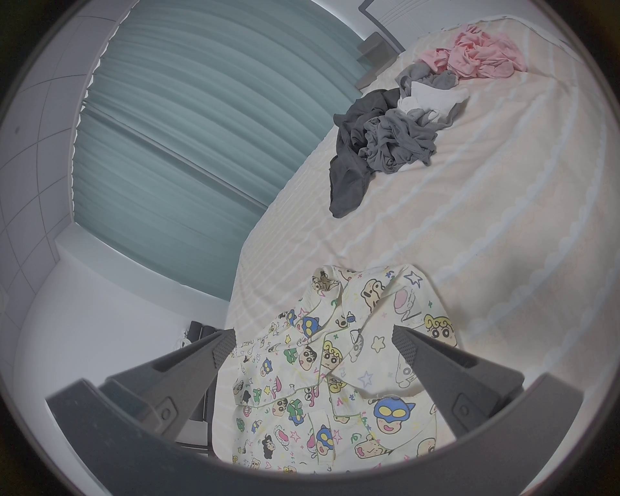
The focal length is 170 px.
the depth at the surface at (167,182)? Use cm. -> I'd estimate 118.3 centimeters.
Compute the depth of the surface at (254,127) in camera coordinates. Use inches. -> Roughly 43.1 inches.
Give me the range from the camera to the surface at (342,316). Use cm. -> Somewhere near 25.5 centimeters.
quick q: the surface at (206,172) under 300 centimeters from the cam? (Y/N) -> Y
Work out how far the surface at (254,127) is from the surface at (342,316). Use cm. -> Estimated: 142.8 centimeters.
